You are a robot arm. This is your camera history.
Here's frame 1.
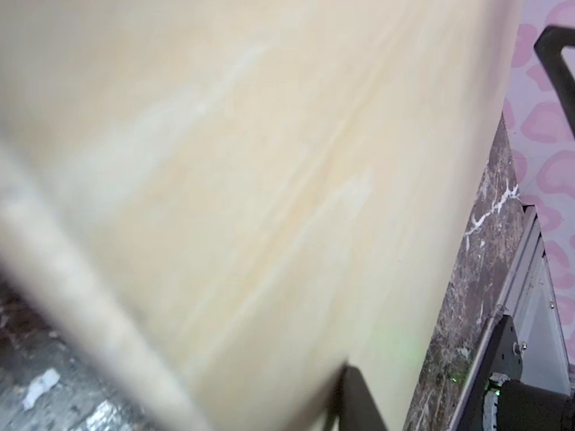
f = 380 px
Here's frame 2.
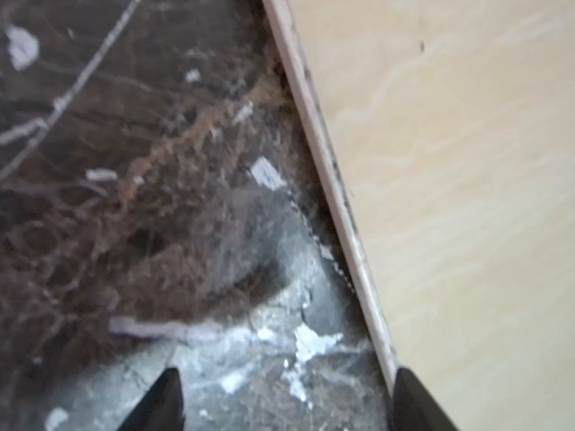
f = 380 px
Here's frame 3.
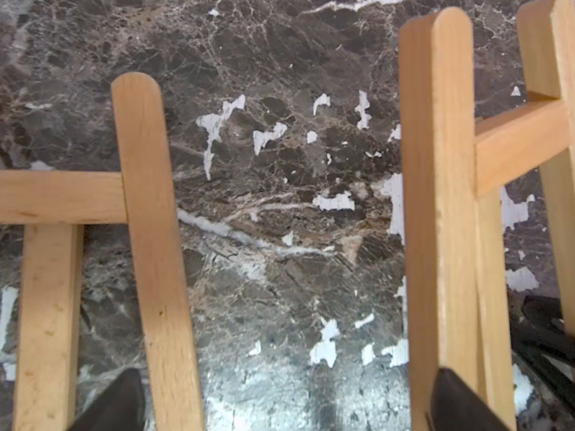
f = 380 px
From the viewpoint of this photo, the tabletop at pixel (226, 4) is 18.9 cm away.
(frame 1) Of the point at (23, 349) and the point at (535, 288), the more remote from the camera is the point at (535, 288).
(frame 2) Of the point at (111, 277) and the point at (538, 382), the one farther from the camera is the point at (538, 382).
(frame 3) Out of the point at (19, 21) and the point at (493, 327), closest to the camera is the point at (493, 327).
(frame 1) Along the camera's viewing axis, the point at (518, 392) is 35.9 cm out.
